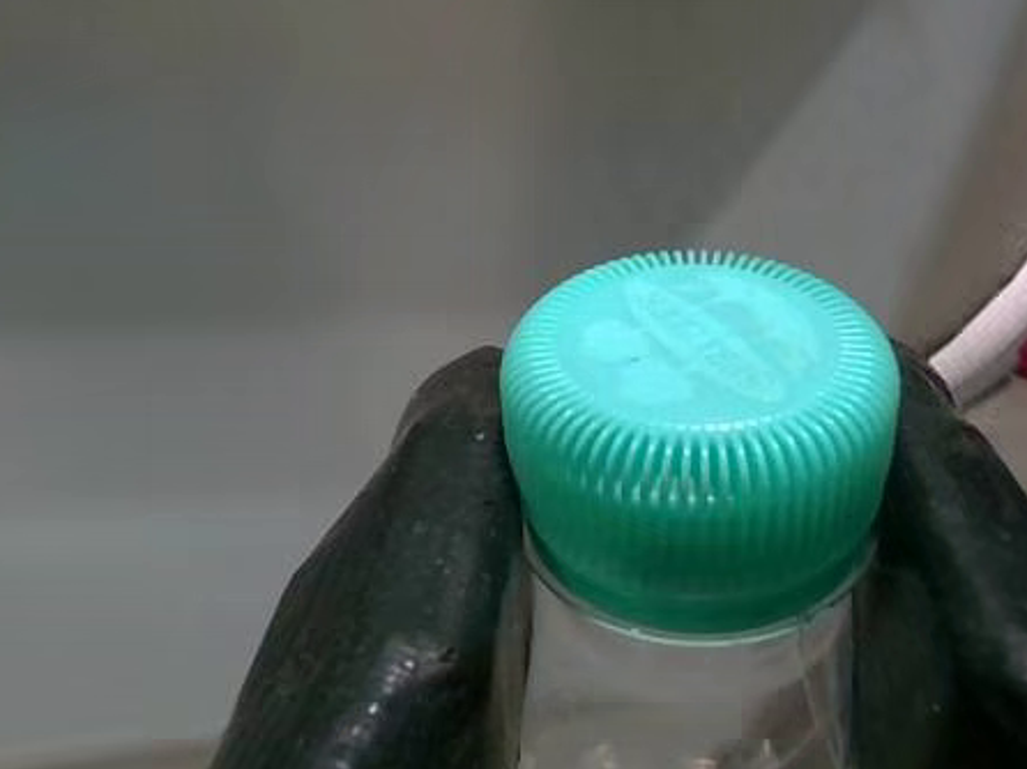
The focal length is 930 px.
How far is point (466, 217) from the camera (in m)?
0.231
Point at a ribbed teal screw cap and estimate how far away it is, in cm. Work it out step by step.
Position in the image: (698, 401)
Opposite edges: (507, 444), (892, 444)
Apparent size = 892 - 507 = 385 px
Actual size ≈ 2.8 cm
Distance = focal length · actual size / apparent size = 930 · 2.8 / 385 = 6.8 cm
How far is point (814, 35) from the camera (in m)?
0.174
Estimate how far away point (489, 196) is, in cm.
22.9
